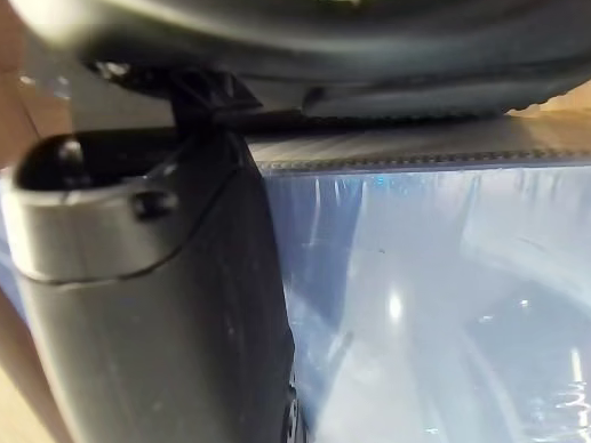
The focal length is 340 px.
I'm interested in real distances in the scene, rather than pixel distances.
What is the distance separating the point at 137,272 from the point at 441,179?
0.06m

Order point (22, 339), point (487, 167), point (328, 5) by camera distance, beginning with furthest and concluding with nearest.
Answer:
point (22, 339), point (487, 167), point (328, 5)

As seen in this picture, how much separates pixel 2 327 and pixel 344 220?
0.10 meters

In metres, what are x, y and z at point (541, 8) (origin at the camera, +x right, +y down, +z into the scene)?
(0.032, -0.028, 0.044)

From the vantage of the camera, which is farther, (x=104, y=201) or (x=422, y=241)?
(x=422, y=241)

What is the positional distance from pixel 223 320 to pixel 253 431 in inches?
0.95

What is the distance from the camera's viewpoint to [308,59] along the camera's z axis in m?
0.05

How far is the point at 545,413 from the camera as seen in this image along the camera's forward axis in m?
0.09

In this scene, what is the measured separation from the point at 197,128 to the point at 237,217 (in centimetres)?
1.6

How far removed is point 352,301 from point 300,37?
6.2 cm

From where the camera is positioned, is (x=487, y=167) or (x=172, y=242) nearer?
(x=172, y=242)

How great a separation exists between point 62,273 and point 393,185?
0.06m

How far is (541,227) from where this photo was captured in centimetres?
7.5

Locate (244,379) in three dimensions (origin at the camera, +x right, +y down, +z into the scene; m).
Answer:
(-0.009, 0.028, 0.060)

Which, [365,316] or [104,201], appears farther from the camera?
[365,316]

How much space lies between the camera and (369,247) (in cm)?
8.0

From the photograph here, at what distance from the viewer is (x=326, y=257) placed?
8.3 centimetres

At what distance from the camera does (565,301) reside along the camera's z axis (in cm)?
8.0

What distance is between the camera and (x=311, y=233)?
0.08 metres

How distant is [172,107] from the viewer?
54 mm

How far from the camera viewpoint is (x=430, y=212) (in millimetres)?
75

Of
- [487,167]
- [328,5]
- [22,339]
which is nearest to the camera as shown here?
[328,5]

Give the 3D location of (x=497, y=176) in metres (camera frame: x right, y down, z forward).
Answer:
(0.043, -0.009, 0.071)
